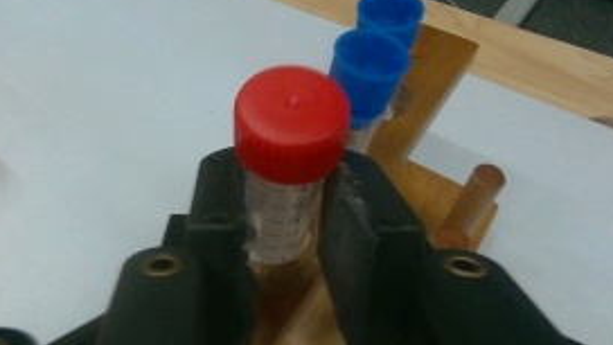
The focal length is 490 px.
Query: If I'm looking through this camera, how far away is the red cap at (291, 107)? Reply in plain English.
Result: The photo places the red cap at (291, 107) at a depth of 7.4 cm.
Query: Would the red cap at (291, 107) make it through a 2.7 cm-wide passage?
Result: yes
